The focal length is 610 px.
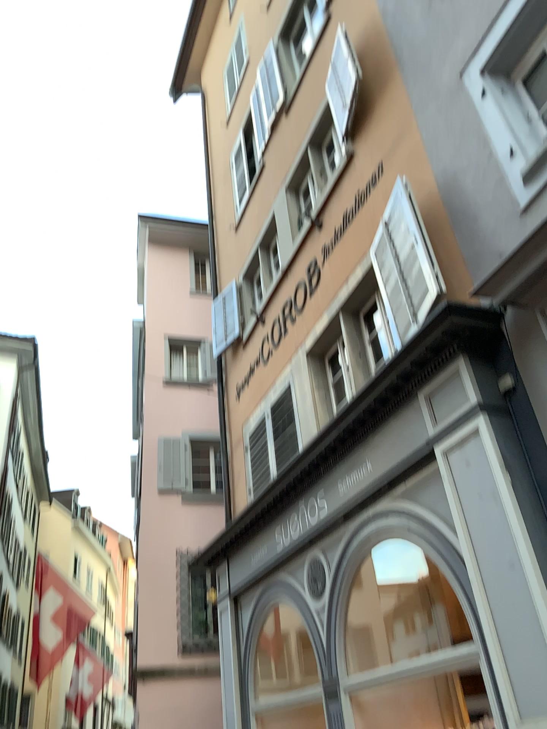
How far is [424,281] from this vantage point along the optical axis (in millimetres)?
4500

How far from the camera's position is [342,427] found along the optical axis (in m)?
4.87

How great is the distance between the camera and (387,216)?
4734 millimetres

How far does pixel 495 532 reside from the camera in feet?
11.4

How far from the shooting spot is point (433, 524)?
4168 mm

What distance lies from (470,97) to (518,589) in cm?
336

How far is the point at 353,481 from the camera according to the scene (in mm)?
4965

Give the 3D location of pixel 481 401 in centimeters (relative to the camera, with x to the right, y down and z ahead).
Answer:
(132, 28, 382)

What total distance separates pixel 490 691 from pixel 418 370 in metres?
1.98

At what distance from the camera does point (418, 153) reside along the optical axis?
4828 mm

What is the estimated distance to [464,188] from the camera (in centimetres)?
439

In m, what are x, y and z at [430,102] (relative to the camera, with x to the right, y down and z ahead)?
(1.25, -2.01, 4.79)

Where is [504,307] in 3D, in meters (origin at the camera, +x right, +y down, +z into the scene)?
(1.44, -0.31, 3.76)

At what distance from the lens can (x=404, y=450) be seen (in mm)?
4453
